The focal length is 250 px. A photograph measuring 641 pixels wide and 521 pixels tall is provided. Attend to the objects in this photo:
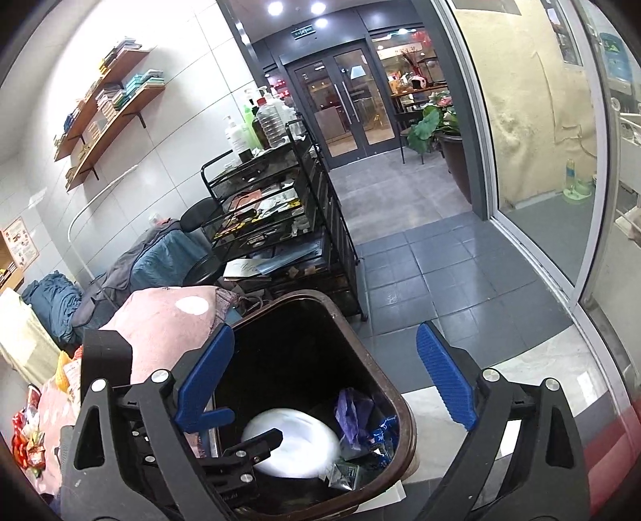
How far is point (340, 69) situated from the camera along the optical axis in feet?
10.554

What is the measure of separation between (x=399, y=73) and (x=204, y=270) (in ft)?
13.536

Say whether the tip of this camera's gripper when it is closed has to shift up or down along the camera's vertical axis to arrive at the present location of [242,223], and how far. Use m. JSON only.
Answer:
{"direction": "up", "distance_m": 0.142}

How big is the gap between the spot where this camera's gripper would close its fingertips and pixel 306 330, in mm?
276

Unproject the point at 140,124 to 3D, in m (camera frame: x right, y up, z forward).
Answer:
(-1.125, 0.821, 1.012)

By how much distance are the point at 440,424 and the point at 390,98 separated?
4219 mm

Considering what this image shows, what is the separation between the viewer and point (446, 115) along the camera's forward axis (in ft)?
5.060

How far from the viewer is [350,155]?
3999 millimetres

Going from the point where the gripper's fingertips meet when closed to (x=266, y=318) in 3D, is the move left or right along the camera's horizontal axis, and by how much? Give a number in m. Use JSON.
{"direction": "left", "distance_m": 0.093}

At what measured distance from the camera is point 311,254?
2.619ft

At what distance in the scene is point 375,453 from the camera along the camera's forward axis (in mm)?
341

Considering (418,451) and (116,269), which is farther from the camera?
(116,269)

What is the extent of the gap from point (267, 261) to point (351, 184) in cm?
252.3

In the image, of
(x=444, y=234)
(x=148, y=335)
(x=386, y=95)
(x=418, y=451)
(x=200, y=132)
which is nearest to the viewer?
(x=148, y=335)

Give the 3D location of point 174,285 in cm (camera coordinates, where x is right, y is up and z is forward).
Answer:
(-76.8, -13.3, 108.2)

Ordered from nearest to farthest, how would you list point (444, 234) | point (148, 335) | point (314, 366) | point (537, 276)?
point (148, 335)
point (314, 366)
point (537, 276)
point (444, 234)

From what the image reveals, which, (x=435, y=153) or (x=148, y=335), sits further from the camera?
(x=435, y=153)

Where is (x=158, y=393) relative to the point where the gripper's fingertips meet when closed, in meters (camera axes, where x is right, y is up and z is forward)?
(-0.056, -0.008, -0.071)

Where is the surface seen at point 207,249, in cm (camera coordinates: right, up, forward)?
(-71.9, 6.3, 138.6)

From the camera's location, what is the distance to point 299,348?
16.06 inches

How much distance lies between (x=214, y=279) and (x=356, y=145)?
3668mm

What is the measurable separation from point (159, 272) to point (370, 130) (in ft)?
12.801

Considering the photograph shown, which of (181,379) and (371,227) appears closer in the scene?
(181,379)

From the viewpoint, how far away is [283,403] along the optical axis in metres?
0.441

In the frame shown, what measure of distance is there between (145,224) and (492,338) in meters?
2.105

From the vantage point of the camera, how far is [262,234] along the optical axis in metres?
0.687

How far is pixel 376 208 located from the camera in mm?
2243
